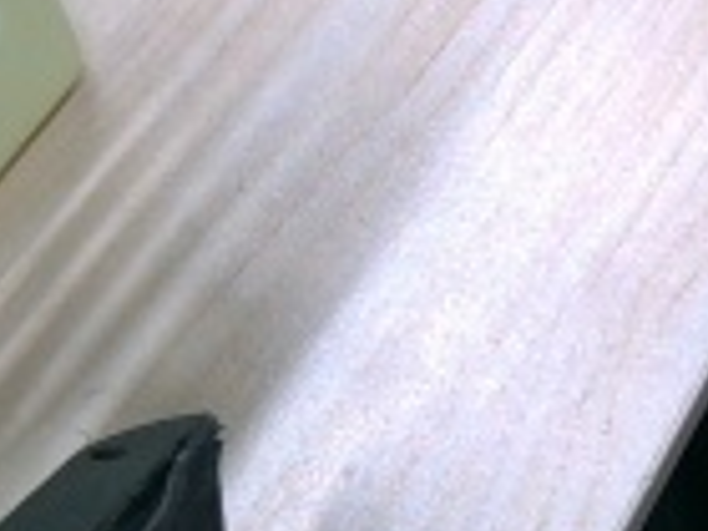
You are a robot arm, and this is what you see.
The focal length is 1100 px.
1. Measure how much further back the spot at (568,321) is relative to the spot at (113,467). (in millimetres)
Roughly 36 mm.
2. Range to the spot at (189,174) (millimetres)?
It's roughly 140 mm from the lens.
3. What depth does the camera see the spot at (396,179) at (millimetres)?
The camera is 135 mm from the spot at (396,179).
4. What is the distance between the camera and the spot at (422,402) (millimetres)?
That's 120 mm.
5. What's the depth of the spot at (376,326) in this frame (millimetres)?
About 126 mm from the camera.
